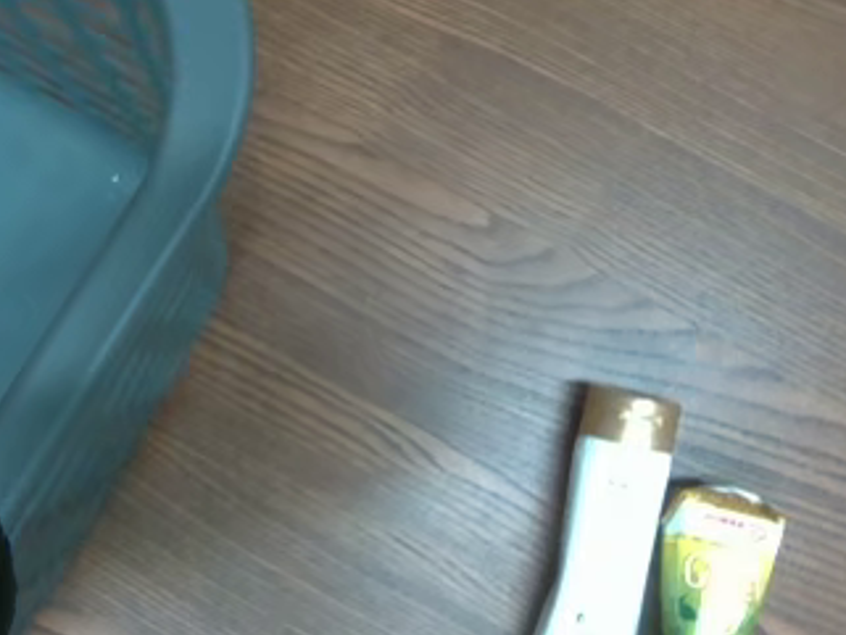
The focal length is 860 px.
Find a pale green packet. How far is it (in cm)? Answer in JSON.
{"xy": [720, 530], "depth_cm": 41.9}
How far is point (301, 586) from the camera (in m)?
0.440
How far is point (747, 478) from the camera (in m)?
0.465
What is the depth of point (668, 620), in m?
0.421
